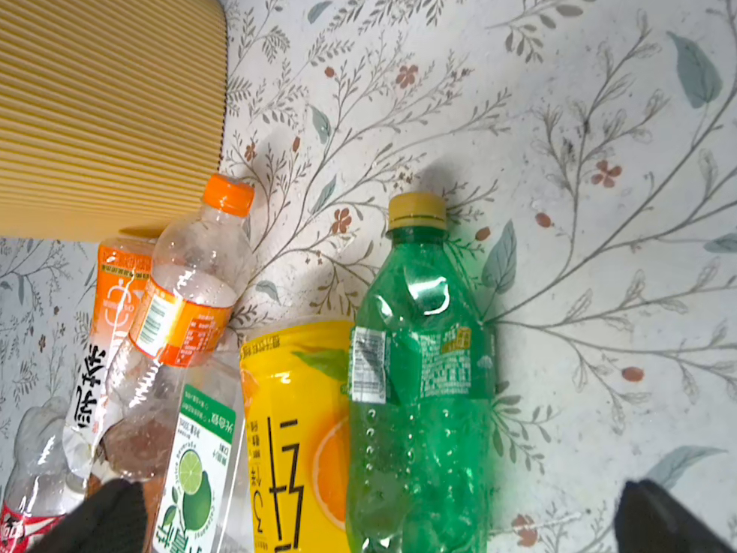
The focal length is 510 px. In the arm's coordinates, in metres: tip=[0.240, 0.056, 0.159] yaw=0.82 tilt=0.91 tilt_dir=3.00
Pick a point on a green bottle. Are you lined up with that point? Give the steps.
Green bottle: at (425, 385)
Going straight down, the gripper lands at: (588, 419)
Gap right in the picture ~ -0.061 m
Gap up in the picture ~ 0.013 m
Picture right, in the arm's axes = (cos(yaw), sin(yaw)) = (cos(0.82), sin(0.82)) = (0.682, 0.731)
Picture up, in the arm's axes = (-sin(yaw), cos(yaw)) = (-0.731, 0.682)
Move = gap right * picture right + gap up * picture up = -0.061 * (0.682, 0.731) + 0.013 * (-0.731, 0.682) = (-0.051, -0.036) m
Target = tip + move = (0.240, 0.056) + (-0.051, -0.036) = (0.189, 0.020) m
Distance to move = sqrt((-0.051)**2 + (-0.036)**2) = 0.062 m
Lined up (within 0.02 m)? 0.062 >= 0.02, so no
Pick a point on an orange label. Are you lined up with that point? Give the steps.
Orange label: at (179, 329)
Going straight down, the gripper lands at: (588, 419)
Gap right in the picture ~ -0.229 m
Gap up in the picture ~ 0.040 m
Picture right, in the arm's axes = (cos(yaw), sin(yaw)) = (cos(0.82), sin(0.82)) = (0.682, 0.731)
Picture up, in the arm's axes = (-sin(yaw), cos(yaw)) = (-0.731, 0.682)
Move = gap right * picture right + gap up * picture up = -0.229 * (0.682, 0.731) + 0.040 * (-0.731, 0.682) = (-0.185, -0.140) m
Target = tip + move = (0.240, 0.056) + (-0.185, -0.140) = (0.055, -0.084) m
Distance to move = sqrt((-0.185)**2 + (-0.140)**2) = 0.232 m
Lined up (within 0.02 m)? 0.232 >= 0.02, so no
